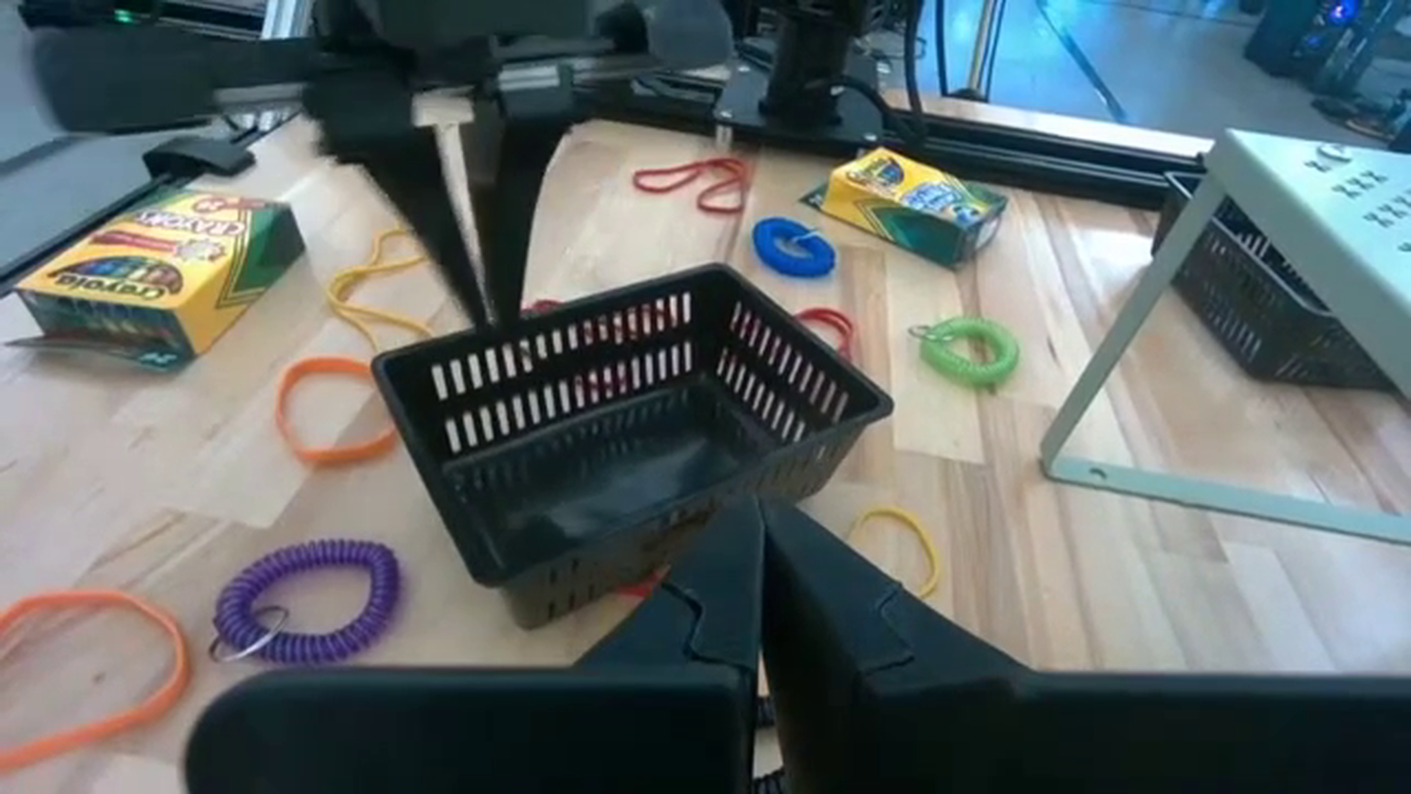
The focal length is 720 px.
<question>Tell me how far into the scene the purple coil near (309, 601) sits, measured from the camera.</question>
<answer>24.0 cm</answer>
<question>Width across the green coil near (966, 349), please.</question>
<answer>5.1 cm</answer>
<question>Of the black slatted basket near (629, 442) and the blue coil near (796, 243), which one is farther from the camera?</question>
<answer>The blue coil</answer>
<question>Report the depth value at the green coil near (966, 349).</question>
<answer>38.2 cm</answer>
